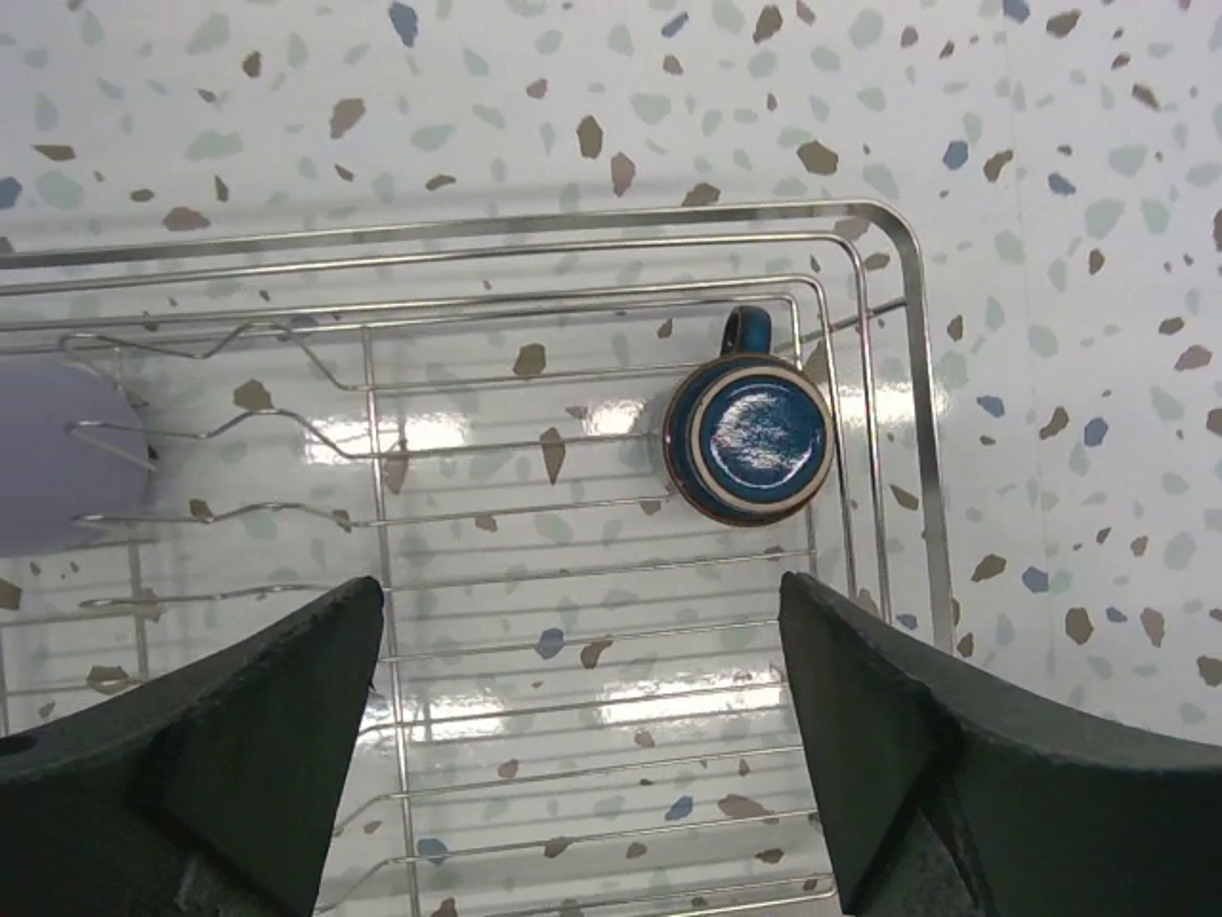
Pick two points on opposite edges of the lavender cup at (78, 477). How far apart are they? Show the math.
Physical size ≈ 7.2 cm
Endpoints: (78, 365), (78, 545)
Size in pixels = 545 − 365 = 180 px
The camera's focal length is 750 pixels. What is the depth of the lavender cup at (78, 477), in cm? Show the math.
Depth = focal length × physical size ÷ size in pixels = 750 × 7.2 ÷ 180 = 30.0 cm
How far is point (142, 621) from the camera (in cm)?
34.5
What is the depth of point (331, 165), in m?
0.349
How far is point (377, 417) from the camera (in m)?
0.352
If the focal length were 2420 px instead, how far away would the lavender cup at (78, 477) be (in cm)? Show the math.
Depth = focal length × physical size ÷ size in pixels = 2420 × 7.2 ÷ 180 = 96.8 cm
